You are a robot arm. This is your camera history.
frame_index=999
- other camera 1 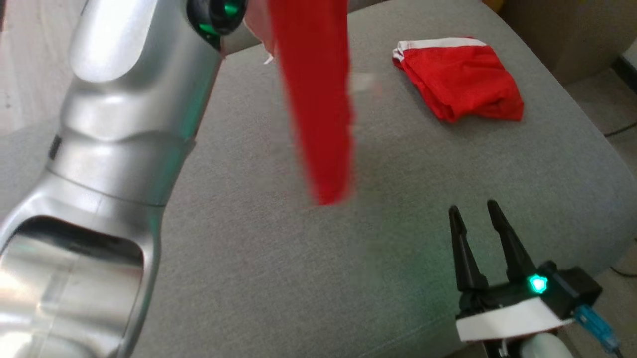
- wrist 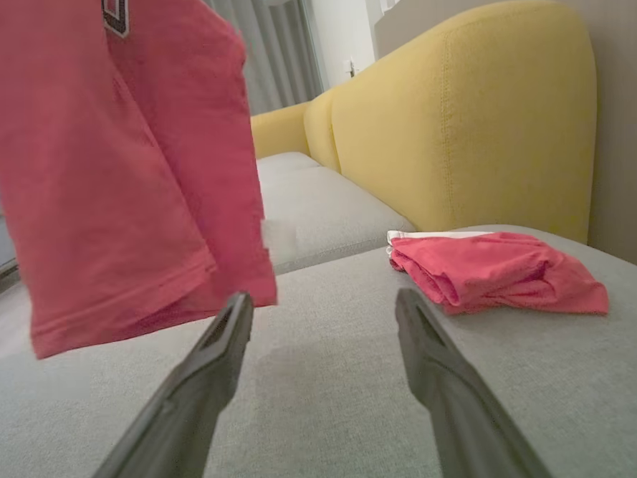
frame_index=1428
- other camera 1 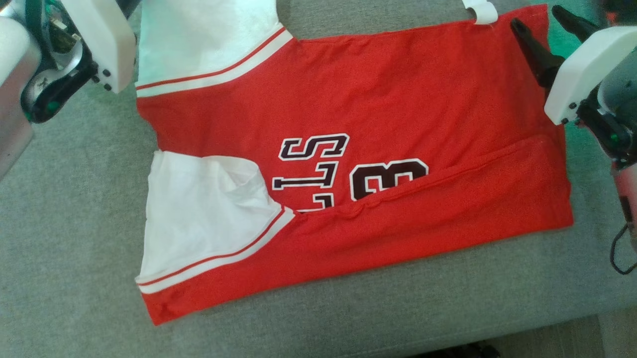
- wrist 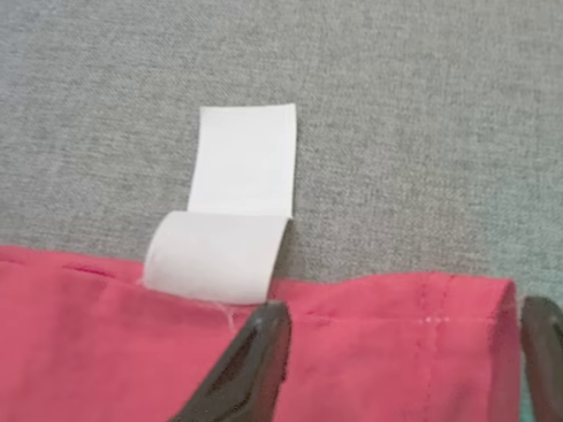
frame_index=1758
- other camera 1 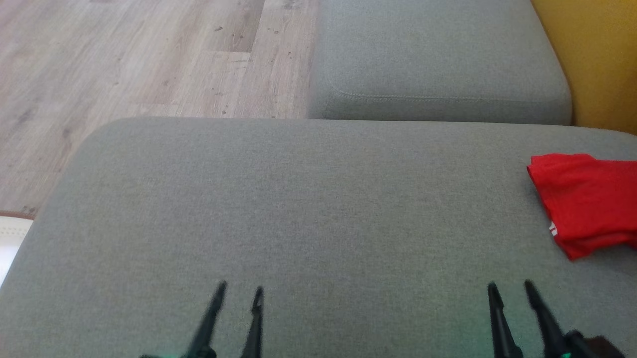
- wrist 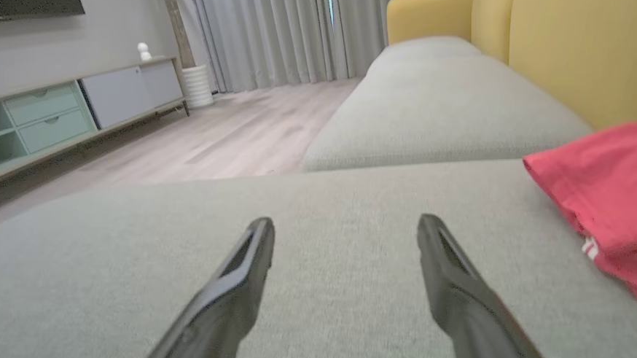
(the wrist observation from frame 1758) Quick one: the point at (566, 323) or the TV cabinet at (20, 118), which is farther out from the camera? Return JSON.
{"value": "TV cabinet at (20, 118)"}

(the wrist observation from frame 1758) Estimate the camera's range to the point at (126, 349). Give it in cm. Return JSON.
{"value_cm": 24.9}

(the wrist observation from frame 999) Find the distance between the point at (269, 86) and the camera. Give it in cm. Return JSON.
{"value_cm": 343.5}

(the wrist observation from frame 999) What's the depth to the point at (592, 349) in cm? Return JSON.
{"value_cm": 23.8}

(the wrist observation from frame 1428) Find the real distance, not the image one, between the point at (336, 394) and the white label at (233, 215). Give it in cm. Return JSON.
{"value_cm": 5.1}

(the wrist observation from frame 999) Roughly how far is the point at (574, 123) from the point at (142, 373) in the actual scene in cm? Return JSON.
{"value_cm": 73.6}

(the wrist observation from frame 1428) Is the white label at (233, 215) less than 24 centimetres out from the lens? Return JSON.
{"value": true}

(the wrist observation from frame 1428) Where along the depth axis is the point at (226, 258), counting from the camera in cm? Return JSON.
{"value_cm": 12.6}

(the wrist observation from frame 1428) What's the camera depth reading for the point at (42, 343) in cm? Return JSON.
{"value_cm": 12.5}

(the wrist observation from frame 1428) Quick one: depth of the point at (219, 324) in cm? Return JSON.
{"value_cm": 12.3}

